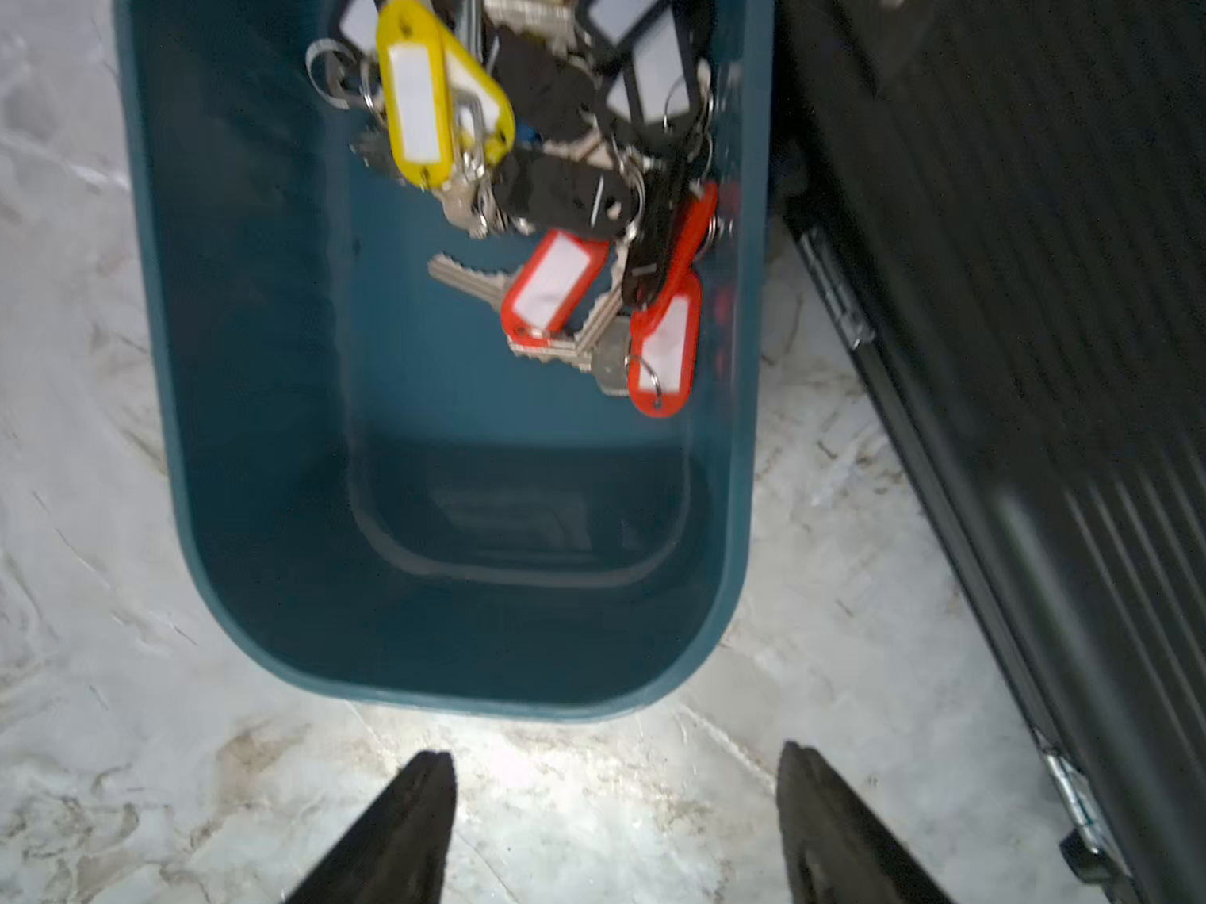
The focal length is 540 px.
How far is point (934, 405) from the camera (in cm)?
13.0
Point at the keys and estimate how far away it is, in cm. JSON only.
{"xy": [569, 204], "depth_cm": 18.3}
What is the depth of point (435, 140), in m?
0.181
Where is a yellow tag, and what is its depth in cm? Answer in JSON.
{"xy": [416, 93], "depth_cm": 17.5}
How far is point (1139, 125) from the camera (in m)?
0.109
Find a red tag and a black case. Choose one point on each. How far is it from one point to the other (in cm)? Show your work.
Red tag: pixel (553, 283), depth: about 19.0 cm
Black case: pixel (1103, 328), depth: about 11.5 cm
Gap across the image: about 13.2 cm
Depth gap = 19.0 - 11.5 = 7.5 cm
Distance = sqrt(gap across the image^2 + depth gap^2) = sqrt(13.2^2 + 7.5^2) = 15.2 cm
